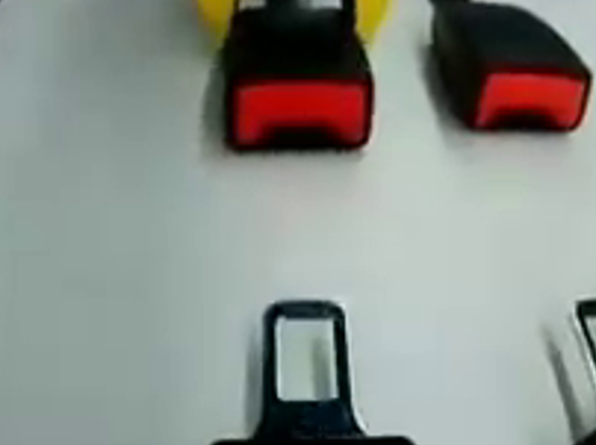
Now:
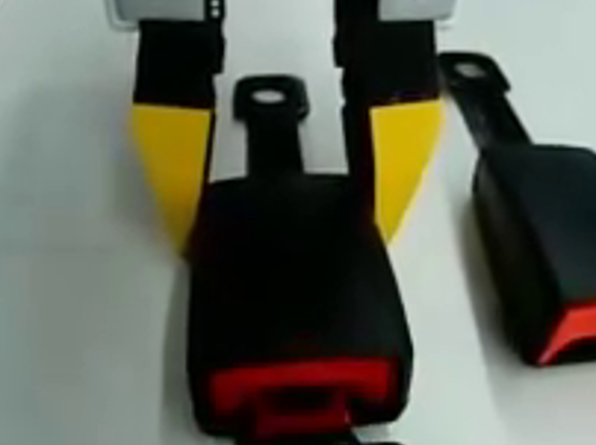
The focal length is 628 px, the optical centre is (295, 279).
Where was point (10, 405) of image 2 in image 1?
[83, 149]
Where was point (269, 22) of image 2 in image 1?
out of view
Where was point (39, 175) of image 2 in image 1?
[103, 25]
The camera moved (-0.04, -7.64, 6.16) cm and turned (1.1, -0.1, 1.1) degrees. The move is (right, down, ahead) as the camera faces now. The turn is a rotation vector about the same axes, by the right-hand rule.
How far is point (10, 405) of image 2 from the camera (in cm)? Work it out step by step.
In image 1: (83, 149)
Lens distortion: too large to triangulate
Estimated depth ≈ 15.6 cm
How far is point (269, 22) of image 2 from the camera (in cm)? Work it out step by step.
In image 1: out of view, so can't triangulate
Estimated depth ≈ 28.1 cm
